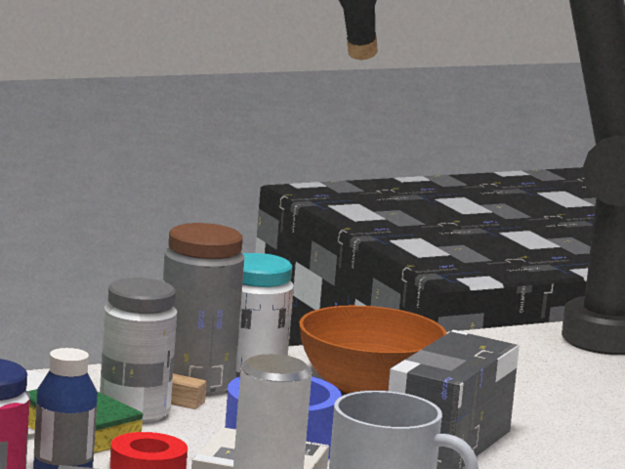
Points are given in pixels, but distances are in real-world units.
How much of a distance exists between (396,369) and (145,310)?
215 millimetres

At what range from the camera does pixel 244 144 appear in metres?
6.259

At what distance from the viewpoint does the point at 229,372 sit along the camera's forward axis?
210.8cm

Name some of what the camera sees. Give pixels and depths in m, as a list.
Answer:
- block (187, 392): 2.067 m

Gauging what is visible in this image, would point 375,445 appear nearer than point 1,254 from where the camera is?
Yes

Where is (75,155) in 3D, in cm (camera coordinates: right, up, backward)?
(-59.1, 19.6, -600.1)

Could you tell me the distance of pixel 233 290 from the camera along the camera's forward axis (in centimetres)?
208.5

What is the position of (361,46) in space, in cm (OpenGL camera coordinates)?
(4.9, 18.7, -239.8)

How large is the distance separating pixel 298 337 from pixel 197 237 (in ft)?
4.220

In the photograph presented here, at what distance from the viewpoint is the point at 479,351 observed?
203.1 centimetres

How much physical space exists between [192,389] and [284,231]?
1311mm

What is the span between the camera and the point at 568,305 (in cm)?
233.4

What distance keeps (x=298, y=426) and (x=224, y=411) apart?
293 millimetres

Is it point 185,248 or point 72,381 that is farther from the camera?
point 185,248

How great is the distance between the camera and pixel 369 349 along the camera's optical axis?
7.233 feet

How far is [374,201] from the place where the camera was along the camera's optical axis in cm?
338.3

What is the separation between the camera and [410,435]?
71.95 inches

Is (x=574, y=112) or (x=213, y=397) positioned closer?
(x=213, y=397)
